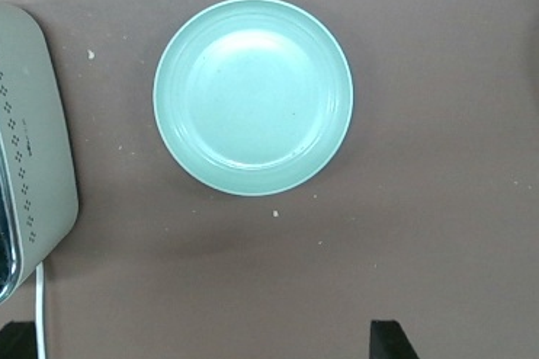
Must the gripper travel right to line up horizontally with the plate at pixel column 254, row 83, which stays where it is?
Options: No | Yes
Yes
Which way in the image should the gripper move, vertically, to back off from the plate at pixel column 254, row 83? Reply with up or down.
Options: up | down
down
